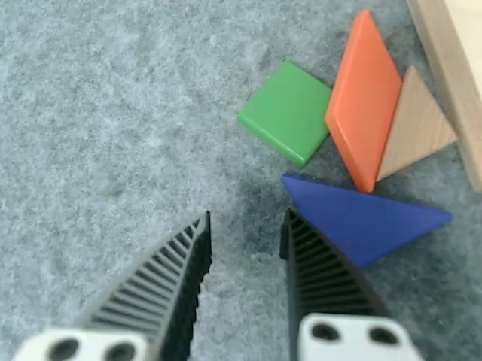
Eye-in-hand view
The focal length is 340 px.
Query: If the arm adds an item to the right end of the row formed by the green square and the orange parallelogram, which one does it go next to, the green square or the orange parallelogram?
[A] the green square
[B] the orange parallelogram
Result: B
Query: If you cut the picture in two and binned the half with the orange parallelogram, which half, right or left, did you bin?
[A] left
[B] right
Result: B
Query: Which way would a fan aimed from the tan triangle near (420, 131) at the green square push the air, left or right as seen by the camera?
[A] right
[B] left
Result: B
